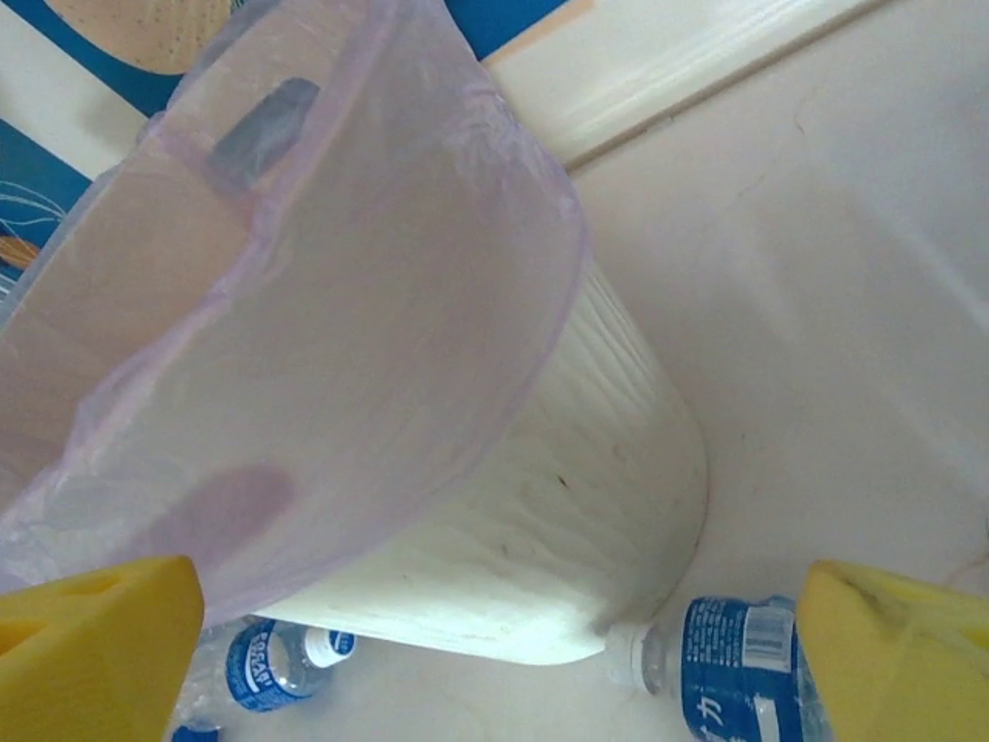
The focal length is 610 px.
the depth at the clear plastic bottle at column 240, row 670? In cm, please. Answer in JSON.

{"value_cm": 42.6}

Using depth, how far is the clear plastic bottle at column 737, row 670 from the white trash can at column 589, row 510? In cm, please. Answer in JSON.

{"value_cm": 8.7}

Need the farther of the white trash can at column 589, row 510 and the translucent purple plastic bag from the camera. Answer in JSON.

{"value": "white trash can"}

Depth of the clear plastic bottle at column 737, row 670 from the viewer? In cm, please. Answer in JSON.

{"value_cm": 24.5}

